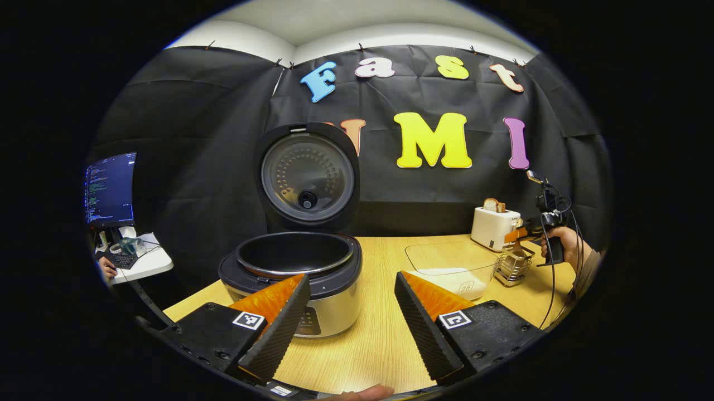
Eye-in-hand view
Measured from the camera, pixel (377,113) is 734 millimetres away.
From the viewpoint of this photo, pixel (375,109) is 736 millimetres away.
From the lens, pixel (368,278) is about 431 millimetres away.
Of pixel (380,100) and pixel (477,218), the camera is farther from pixel (380,100).
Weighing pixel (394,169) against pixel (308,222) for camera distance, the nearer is pixel (308,222).
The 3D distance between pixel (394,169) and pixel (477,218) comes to 432 millimetres.
